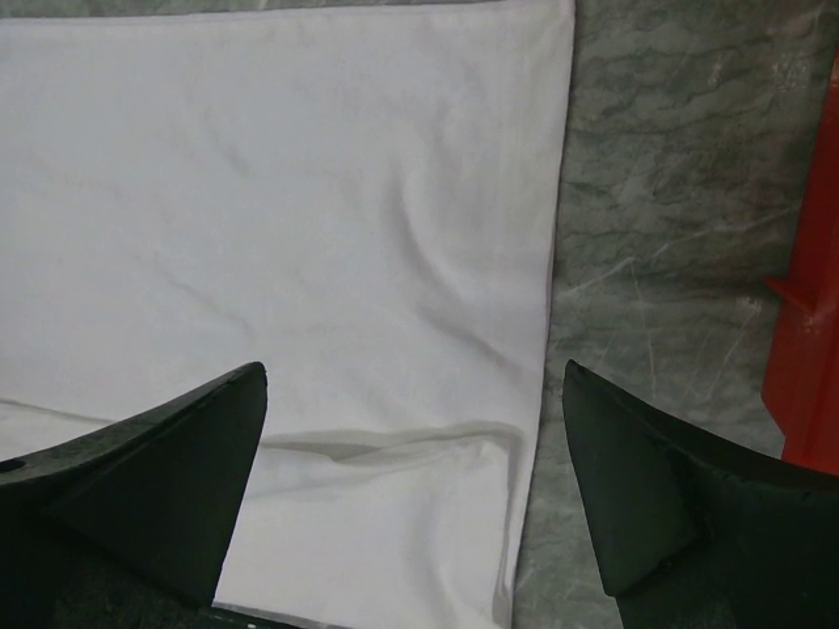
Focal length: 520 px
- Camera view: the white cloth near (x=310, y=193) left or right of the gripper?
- I'm going with left.
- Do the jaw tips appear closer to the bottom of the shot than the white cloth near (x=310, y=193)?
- Yes.
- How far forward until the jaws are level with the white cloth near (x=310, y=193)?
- Estimated 11.5 cm.
